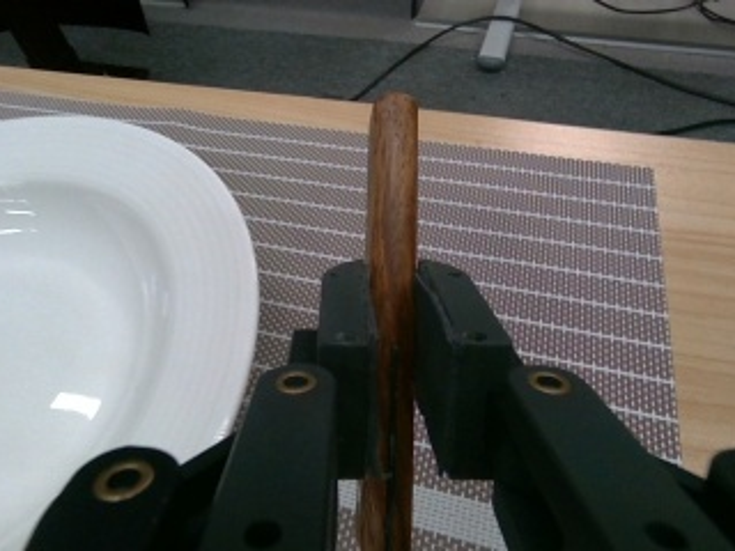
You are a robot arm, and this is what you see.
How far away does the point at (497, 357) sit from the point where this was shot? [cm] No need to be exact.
Approx. 8 cm
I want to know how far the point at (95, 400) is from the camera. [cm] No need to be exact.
Approx. 16 cm
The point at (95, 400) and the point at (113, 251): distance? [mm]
Approx. 57 mm
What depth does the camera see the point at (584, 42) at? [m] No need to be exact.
Approx. 1.39 m
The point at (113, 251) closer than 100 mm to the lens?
No
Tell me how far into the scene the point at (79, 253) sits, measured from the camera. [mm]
Approx. 190 mm
